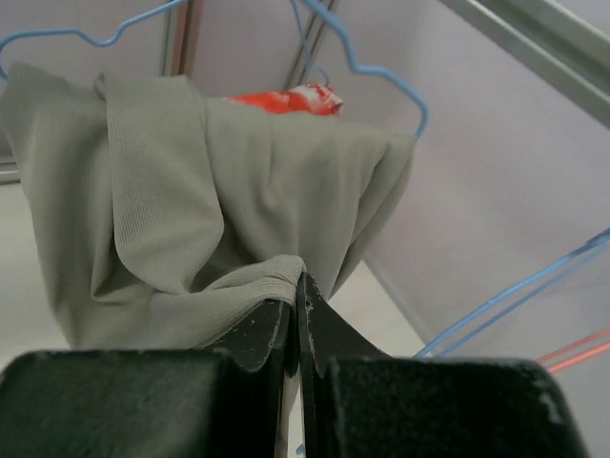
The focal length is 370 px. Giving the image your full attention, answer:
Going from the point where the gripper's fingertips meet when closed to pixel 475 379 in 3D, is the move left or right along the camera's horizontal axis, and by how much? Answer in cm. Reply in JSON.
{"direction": "right", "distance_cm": 1.9}

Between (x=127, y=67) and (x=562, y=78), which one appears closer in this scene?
(x=562, y=78)

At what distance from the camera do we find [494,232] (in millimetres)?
557

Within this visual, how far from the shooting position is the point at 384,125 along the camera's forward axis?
2.181ft

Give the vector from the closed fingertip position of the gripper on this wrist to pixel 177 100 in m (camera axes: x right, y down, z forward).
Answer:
(-0.058, -0.083, 0.030)

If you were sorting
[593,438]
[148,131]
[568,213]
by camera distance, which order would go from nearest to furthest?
[148,131], [568,213], [593,438]

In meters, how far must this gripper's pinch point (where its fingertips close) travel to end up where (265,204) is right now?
0.056

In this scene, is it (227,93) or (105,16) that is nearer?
(105,16)

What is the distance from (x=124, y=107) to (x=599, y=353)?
0.606 metres

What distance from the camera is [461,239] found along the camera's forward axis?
60.0 cm

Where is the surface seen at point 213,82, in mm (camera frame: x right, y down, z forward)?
(-170, -279, 693)

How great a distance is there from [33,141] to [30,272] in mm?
416

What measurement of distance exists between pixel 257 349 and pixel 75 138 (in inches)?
5.48

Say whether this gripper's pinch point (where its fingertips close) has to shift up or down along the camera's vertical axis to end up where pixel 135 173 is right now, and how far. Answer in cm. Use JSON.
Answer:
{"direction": "up", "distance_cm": 4.5}

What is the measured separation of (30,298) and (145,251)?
0.423m

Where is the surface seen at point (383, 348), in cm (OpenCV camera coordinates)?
(13.2, 19.6, 62.7)

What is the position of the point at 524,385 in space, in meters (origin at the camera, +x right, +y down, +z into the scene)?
(0.019, 0.014, 0.033)

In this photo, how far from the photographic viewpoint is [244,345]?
0.263ft

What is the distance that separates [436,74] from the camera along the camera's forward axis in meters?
0.569

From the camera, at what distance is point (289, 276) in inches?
5.22

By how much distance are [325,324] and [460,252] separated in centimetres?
56.9

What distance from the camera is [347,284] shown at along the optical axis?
0.686 m

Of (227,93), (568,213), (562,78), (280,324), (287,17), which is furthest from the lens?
(227,93)

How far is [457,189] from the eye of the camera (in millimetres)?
585

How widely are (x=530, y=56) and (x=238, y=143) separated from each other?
0.166m

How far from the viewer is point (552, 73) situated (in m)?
0.197

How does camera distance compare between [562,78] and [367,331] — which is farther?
[367,331]
